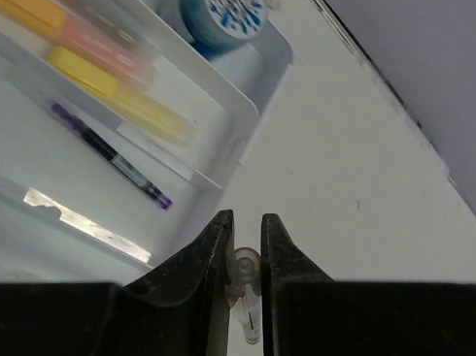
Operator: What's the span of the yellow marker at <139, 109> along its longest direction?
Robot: From one end to the other, the yellow marker at <139, 109> is roughly 115 millimetres.
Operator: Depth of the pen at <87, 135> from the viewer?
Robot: Measured from the camera, the pen at <87, 135> is 272 millimetres away.
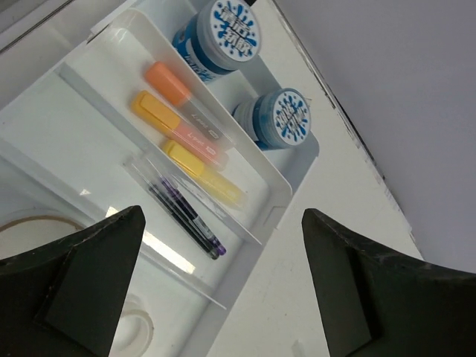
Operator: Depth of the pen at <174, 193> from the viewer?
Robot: Measured from the camera, the pen at <174, 193> is 298 millimetres away.
